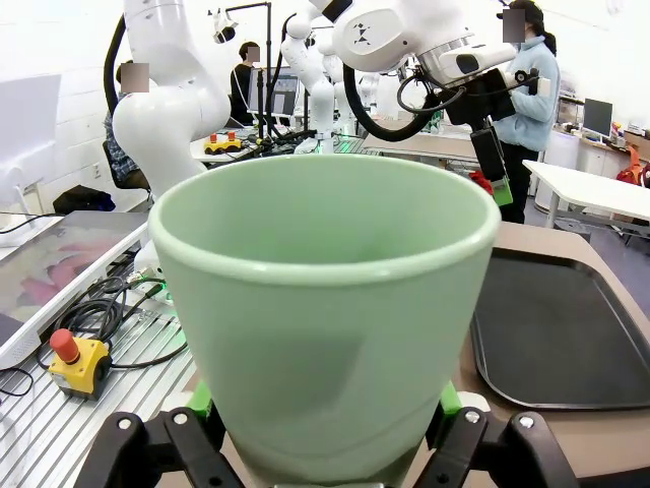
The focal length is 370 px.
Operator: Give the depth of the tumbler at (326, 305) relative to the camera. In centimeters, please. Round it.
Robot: 6 cm
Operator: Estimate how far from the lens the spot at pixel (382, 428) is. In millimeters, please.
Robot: 77 mm
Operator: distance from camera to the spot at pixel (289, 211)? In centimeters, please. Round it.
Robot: 12 cm
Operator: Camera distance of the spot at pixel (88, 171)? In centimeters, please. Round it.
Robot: 250 cm
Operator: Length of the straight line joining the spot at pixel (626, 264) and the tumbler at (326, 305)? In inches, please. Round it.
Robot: 140 in
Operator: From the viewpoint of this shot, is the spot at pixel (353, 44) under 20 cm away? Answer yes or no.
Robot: No
